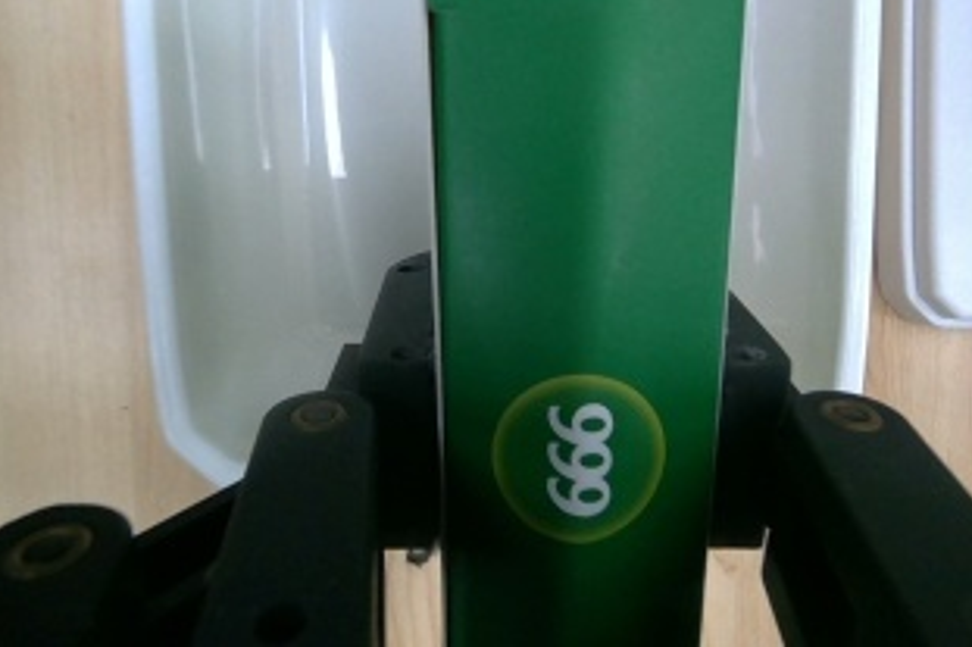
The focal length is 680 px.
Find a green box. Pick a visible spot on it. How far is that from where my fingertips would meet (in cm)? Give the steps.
Where the fingertips would meet: pixel (543, 311), depth: about 11.2 cm
Green box: pixel (586, 23), depth: about 6.2 cm
Ahead = object depth - fingertip depth = 6.2 - 11.2 = -5.0 cm
Right of the fingertips: about 0.0 cm
Down from the fingertips: about -2.9 cm
Total distance = sqrt(ahead^2 + right^2 + down^2) = sqrt((-5.0)^2 + 0.0^2 + (-2.9)^2) = 5.8 cm
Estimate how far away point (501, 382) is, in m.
0.070
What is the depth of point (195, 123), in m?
0.273
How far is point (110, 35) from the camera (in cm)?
27.3
